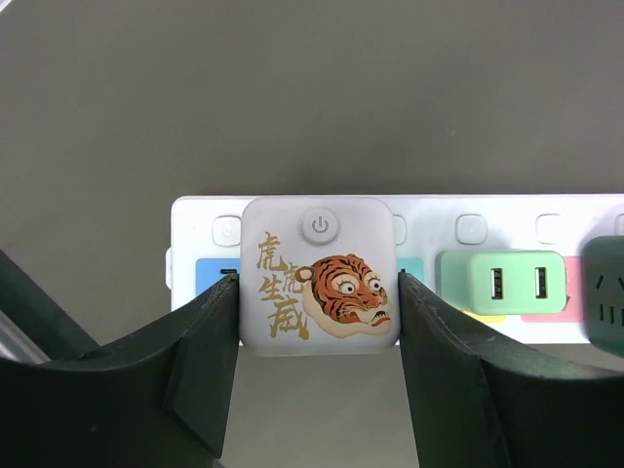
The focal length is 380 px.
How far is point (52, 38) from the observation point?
0.23 metres

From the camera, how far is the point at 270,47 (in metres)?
0.23

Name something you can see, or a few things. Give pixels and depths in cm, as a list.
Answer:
- white tiger cube [319,283]: 12.9 cm
- light green adapter [502,283]: 16.2 cm
- power strip [487,210]: 19.2 cm

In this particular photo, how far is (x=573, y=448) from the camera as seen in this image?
0.05 metres

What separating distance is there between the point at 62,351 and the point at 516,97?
31.4cm

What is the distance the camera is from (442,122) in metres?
0.22

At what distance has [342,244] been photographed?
0.425ft

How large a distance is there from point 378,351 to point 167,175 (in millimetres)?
167

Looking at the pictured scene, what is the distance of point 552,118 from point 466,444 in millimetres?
212

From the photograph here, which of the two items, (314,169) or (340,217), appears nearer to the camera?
(340,217)

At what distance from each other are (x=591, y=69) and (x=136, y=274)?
0.968 ft

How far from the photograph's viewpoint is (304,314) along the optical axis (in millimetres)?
127

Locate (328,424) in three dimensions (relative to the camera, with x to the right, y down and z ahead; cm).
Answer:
(0.6, 11.1, 22.2)

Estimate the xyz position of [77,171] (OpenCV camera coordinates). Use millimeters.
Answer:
(-146, -39, 230)

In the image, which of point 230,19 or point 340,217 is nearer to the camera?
point 340,217

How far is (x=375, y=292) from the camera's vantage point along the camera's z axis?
12.8cm

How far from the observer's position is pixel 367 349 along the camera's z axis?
4.98 inches

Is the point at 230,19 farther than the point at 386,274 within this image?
Yes
